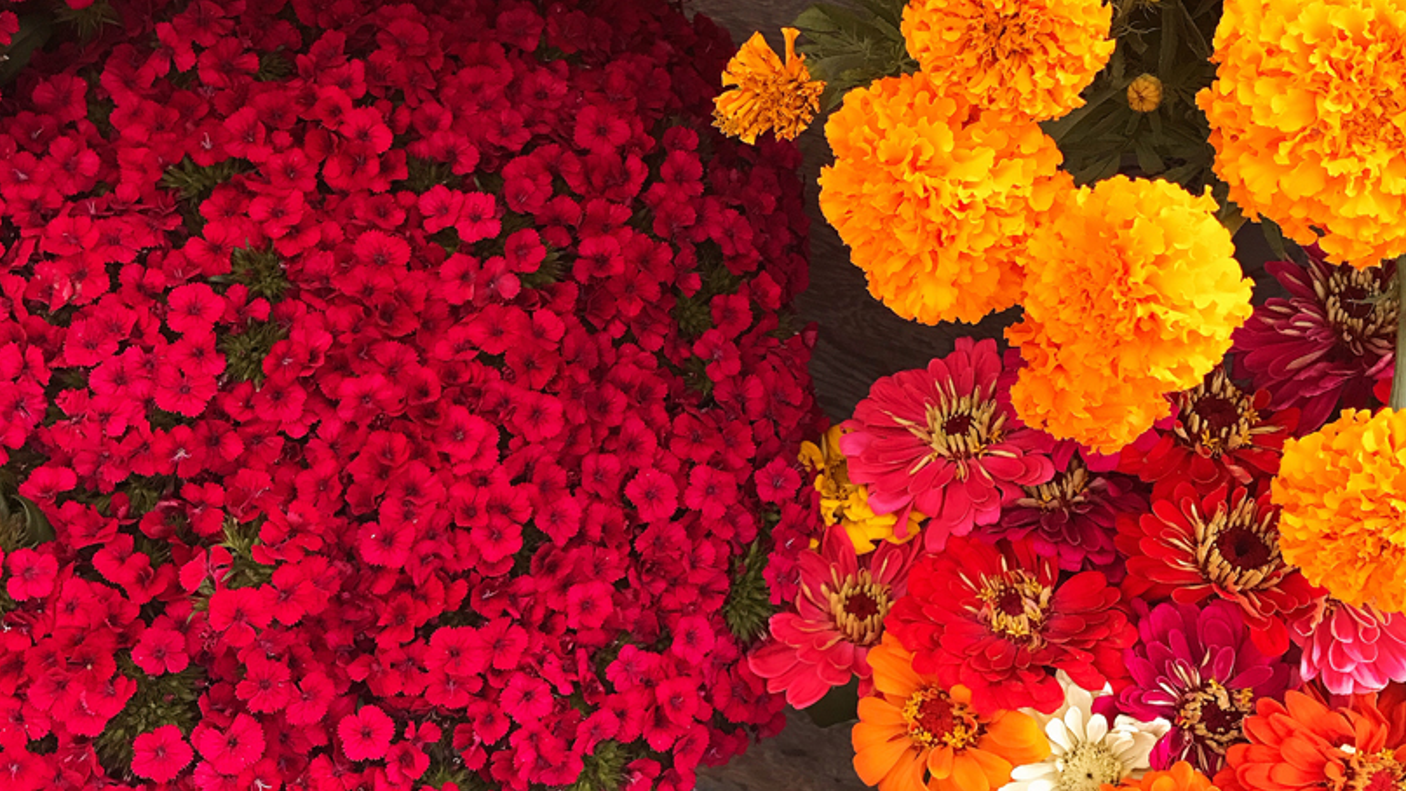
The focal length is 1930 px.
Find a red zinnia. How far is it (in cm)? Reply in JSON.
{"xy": [1009, 624], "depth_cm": 72.9}
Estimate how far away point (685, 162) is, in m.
0.870
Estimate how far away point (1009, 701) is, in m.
0.721
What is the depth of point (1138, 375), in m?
0.585
